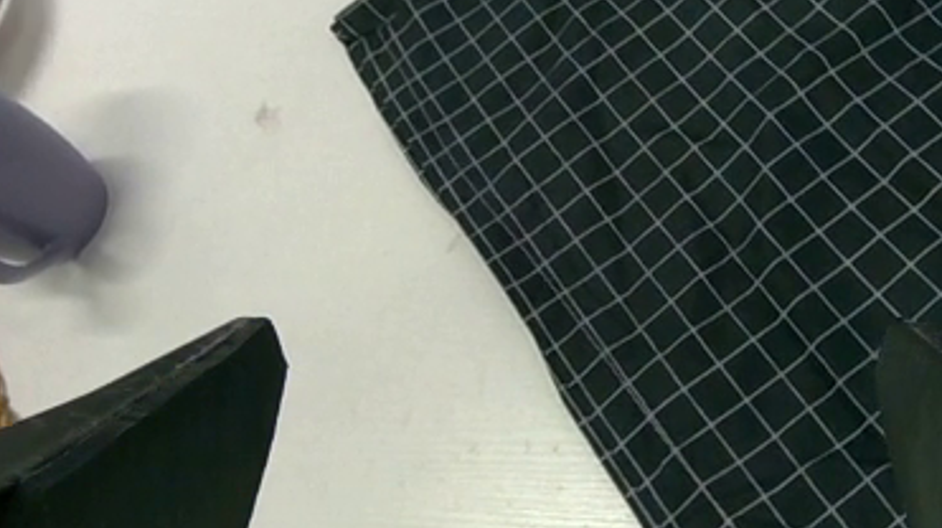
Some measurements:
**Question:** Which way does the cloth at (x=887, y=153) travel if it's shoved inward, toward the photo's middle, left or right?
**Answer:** Left.

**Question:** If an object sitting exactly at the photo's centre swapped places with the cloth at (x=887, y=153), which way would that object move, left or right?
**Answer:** Right.

